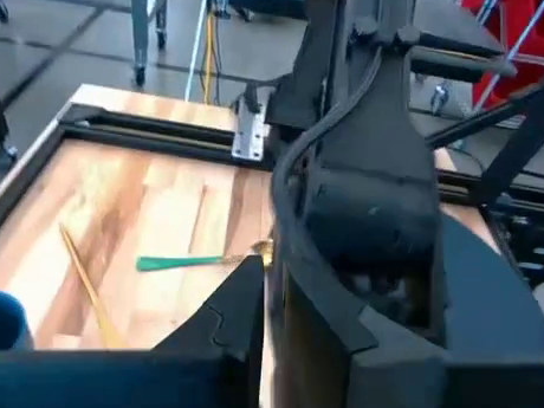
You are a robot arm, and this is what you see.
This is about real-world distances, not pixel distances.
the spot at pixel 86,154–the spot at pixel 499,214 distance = 28.5 in.
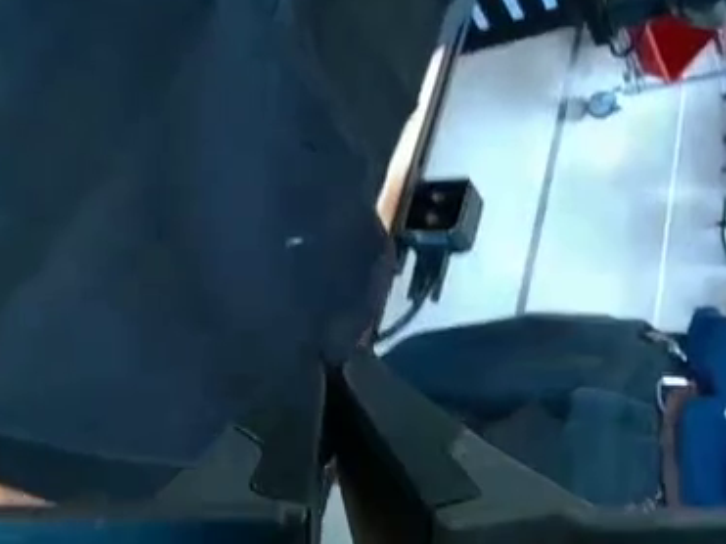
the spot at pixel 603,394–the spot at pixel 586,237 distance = 88.1 in.
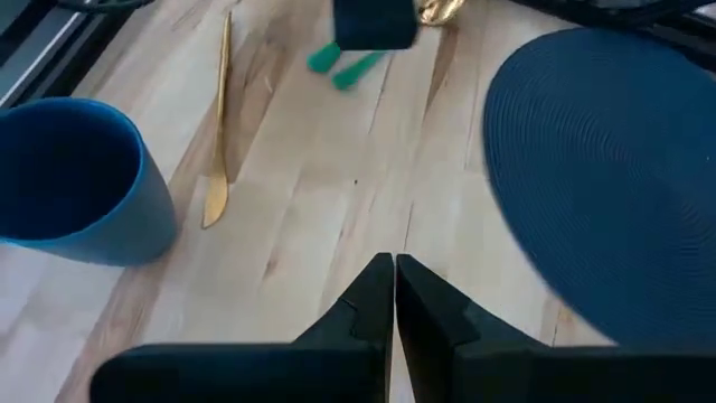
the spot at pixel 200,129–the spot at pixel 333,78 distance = 5.1 in.
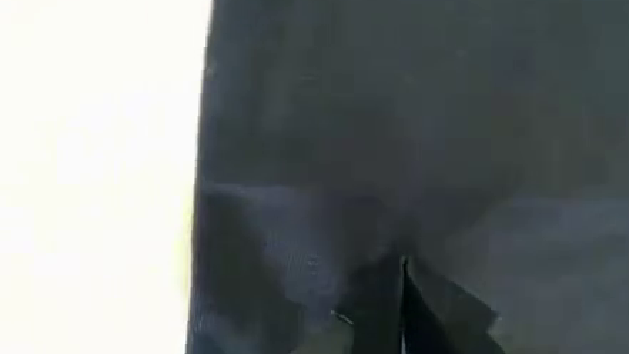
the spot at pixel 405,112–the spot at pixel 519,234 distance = 2.0 in.
